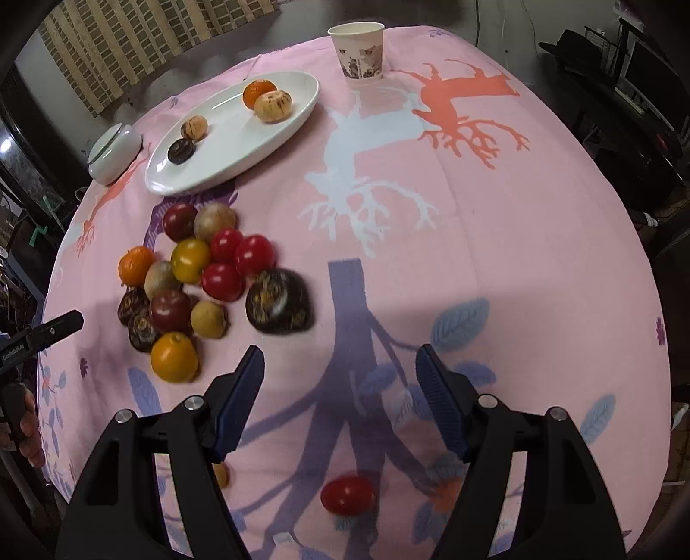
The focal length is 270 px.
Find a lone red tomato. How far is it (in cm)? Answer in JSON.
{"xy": [347, 495], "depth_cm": 11.0}
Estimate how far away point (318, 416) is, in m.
0.152
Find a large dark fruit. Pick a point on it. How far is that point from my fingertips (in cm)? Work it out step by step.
Where the fingertips would meet: at (344, 355), depth ≈ 12.9 cm
Large dark fruit: at (278, 300), depth ≈ 16.2 cm
Forward = object depth - fingertip depth = 16.2 - 12.9 = 3.3 cm
Right of the fingertips ≈ -4.1 cm
Down from the fingertips ≈ -2.5 cm
Straight-line distance = √(forward² + right² + down²) = √(3.3² + (-4.1)² + (-2.5)²) = 5.8 cm
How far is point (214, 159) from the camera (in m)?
0.276
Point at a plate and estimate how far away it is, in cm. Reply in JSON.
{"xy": [242, 142], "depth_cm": 27.7}
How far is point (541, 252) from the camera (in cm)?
15.2
